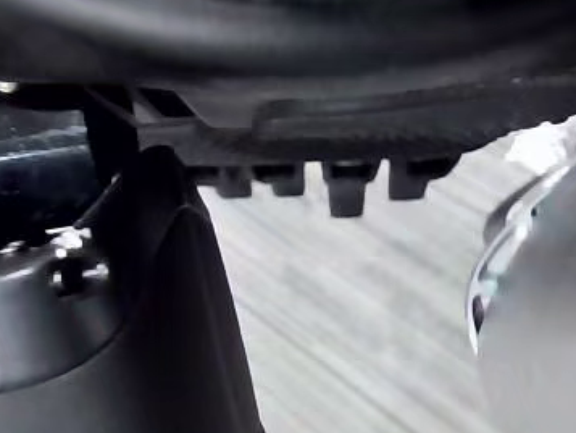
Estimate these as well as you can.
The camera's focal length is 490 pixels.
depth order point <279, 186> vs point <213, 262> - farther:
point <279, 186>
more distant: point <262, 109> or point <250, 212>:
point <250, 212>
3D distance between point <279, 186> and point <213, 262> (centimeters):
3.9
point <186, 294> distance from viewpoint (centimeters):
6.2
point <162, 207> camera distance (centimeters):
6.2
